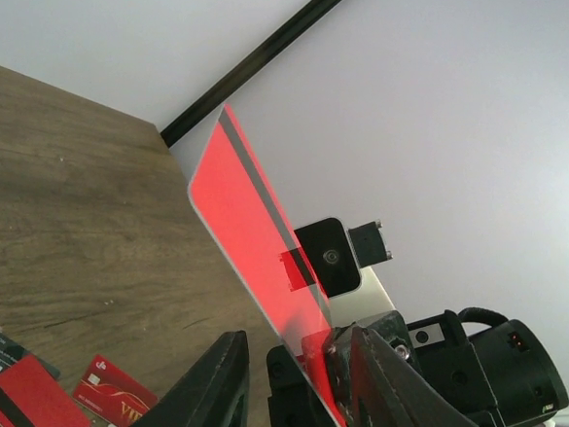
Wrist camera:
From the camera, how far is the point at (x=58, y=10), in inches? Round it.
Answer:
That's 21 in.
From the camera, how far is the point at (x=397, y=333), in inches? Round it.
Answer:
That's 6 in.
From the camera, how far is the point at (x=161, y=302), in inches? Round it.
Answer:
That's 21 in.
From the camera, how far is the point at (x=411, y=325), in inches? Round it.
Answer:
That's 8 in.
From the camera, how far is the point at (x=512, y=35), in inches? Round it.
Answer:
That's 26 in.
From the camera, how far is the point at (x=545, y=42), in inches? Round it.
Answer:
That's 25 in.
